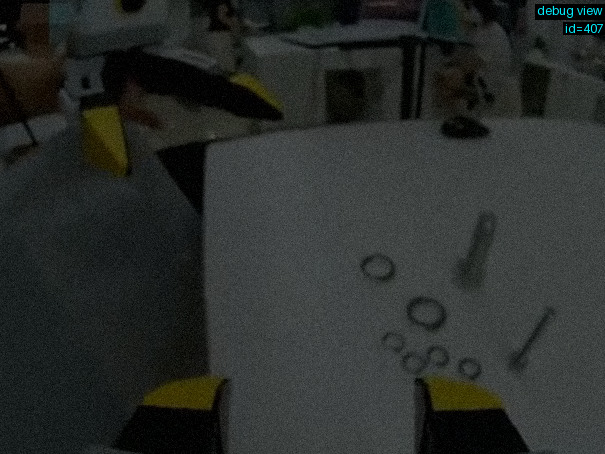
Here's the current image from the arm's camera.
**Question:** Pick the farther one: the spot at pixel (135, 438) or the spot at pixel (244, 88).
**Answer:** spot at pixel (244, 88)

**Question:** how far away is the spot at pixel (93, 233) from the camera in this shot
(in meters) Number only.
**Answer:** 0.232

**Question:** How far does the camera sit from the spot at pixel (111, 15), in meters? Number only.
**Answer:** 0.175

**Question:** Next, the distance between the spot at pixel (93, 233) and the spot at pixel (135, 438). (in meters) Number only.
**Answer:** 0.211

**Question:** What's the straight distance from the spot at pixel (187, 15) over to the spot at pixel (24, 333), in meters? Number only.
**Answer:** 4.819

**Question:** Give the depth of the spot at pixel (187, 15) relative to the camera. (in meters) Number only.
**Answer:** 3.731

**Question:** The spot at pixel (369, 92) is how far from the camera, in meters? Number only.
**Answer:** 2.029

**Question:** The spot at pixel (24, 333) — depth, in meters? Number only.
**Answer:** 0.147

